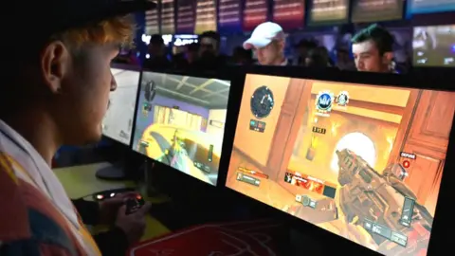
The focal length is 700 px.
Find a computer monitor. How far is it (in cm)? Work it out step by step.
Position in the image: (182, 122)
Opposite edges: (162, 73), (209, 183)
Apparent size = √((209 - 162)² + (183 - 73)²) = 120 px
Real size ≈ 38.7 cm
Distance from the camera = focal length × real size / apparent size = 700 × 38.7 / 120 = 225.8 cm
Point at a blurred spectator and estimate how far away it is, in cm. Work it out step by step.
Position in the image: (373, 49)
Opposite edges: (369, 27), (378, 71)
Apparent size = √((378 - 369)² + (71 - 27)²) = 45 px
Real size ≈ 22.0 cm
Distance from the camera = focal length × real size / apparent size = 700 × 22.0 / 45 = 342.2 cm
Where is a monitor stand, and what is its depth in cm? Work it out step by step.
Position in the image: (113, 172)
Opposite edges: (96, 174), (123, 171)
Apparent size = √((123 - 96)² + (174 - 171)²) = 27 px
Real size ≈ 10.9 cm
Distance from the camera = focal length × real size / apparent size = 700 × 10.9 / 27 = 282.6 cm
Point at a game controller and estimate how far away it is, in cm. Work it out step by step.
Position in the image: (110, 193)
Opposite edges: (93, 197), (134, 189)
Apparent size = √((134 - 93)² + (197 - 189)²) = 42 px
Real size ≈ 13.5 cm
Distance from the camera = focal length × real size / apparent size = 700 × 13.5 / 42 = 225.0 cm
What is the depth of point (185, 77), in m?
2.285
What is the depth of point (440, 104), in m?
1.626
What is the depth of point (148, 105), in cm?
244.6
